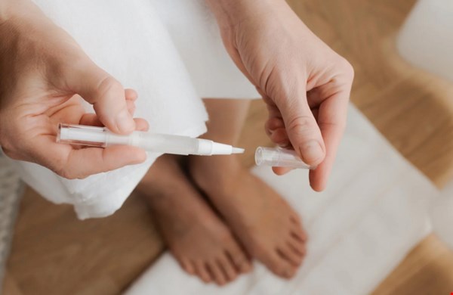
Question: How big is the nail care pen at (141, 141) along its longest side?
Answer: 4.7 inches

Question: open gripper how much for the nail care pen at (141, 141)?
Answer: 0.4 inches

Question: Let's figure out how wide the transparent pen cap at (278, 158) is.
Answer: 0.5 inches

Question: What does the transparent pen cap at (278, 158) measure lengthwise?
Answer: 1.7 inches

